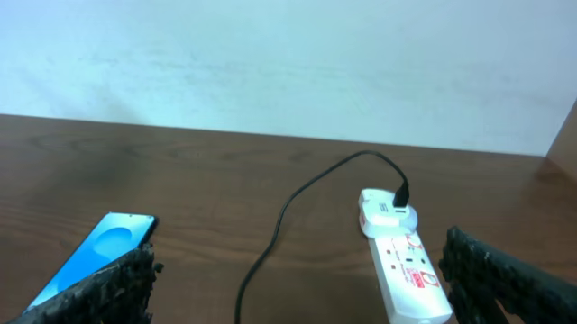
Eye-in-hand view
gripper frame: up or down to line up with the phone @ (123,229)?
Down.
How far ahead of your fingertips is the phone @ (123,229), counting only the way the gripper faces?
23.7 cm.
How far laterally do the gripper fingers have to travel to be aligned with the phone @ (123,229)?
Left 21.6 cm.
